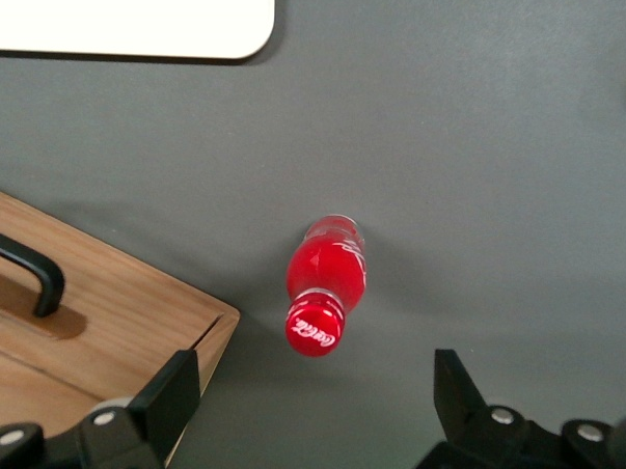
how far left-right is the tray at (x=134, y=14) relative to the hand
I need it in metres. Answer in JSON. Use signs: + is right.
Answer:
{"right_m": -0.163}
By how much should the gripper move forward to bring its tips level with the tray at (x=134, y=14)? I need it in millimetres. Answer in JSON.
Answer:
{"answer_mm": 208}
